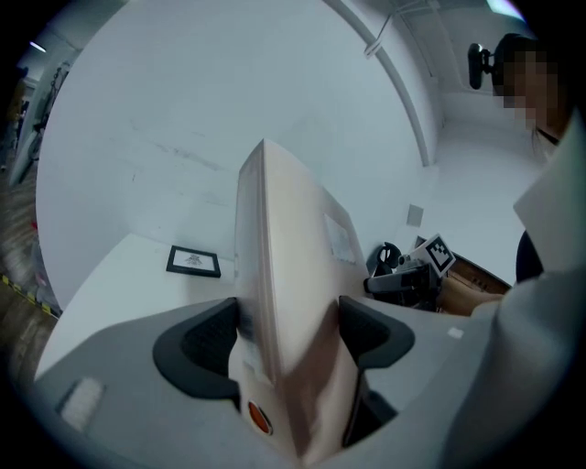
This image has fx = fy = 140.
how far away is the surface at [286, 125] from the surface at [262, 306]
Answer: 524 mm
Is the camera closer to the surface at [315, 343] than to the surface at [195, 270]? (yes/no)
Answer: yes
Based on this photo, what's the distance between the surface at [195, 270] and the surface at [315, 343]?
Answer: 380 mm
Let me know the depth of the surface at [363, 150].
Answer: 591 mm
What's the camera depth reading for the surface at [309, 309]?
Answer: 83 mm
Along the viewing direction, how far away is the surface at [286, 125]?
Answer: 404 mm
